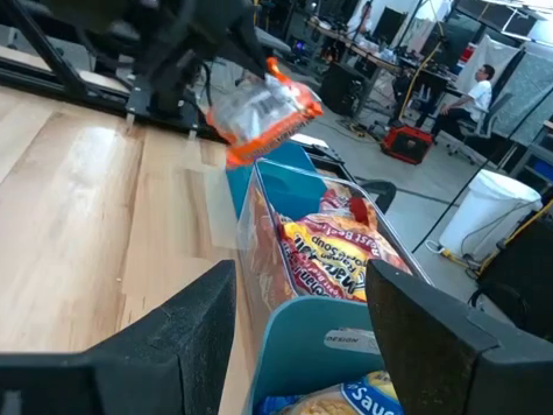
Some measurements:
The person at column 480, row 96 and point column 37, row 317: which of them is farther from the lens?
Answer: person at column 480, row 96
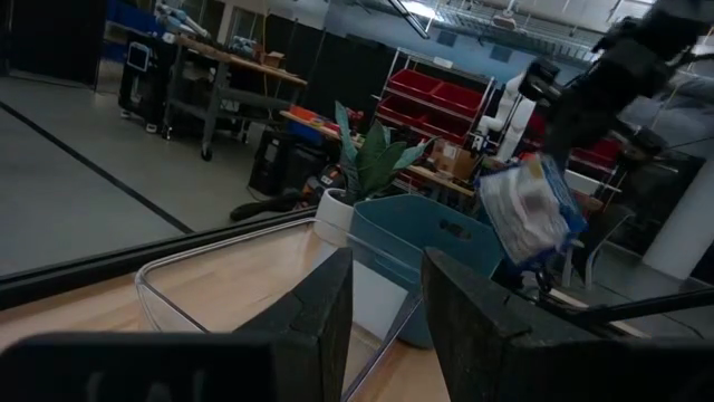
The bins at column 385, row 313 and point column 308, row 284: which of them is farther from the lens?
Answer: bins at column 385, row 313
